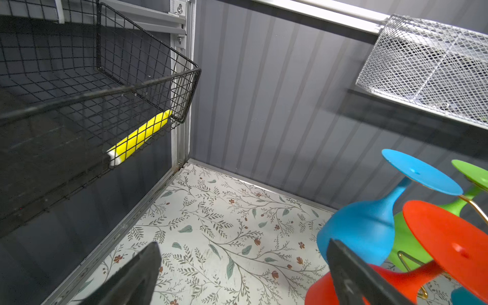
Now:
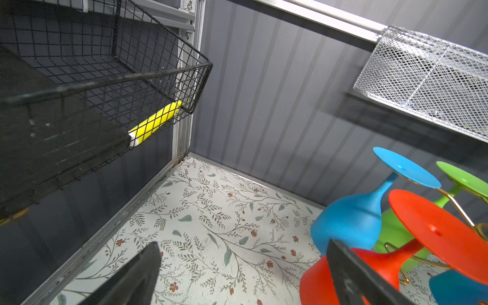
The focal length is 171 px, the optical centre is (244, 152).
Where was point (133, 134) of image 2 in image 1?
[112, 153]
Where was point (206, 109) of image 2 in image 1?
[204, 114]
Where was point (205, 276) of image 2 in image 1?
[206, 291]
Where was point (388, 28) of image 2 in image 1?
[391, 18]
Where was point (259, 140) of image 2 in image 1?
[259, 143]
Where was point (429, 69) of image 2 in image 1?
[439, 58]
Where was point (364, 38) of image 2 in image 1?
[365, 30]
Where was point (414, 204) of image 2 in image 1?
[433, 218]
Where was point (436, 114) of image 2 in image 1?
[448, 108]
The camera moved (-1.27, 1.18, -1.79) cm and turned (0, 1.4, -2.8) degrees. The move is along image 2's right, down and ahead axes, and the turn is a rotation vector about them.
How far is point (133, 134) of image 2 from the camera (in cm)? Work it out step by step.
Match in image 1: (112, 153)
Lens distortion: small
Corrected for the turn = (112, 153) rotated by (0, -1.4, 2.8) degrees = (105, 146)
Parallax in x = 105 - 133 = -28 px
Pixels from centre = 105 - 244 = -139 px
Depth = (focal length · move right - pixels from centre · move ahead) / parallax = (171 · (-1.27) - (-139) · (-1.79)) / (-28) = (-217.17 - 248.81) / (-28) = -465.98 / (-28) = 16.6 cm
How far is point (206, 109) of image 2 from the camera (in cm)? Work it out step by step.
Match in image 1: (204, 114)
Lens distortion: small
Corrected for the turn = (204, 114) rotated by (0, -1.4, 2.8) degrees = (201, 112)
Parallax in x = 201 - 206 = -5 px, too small to triangulate
Depth ≈ 56.1 cm
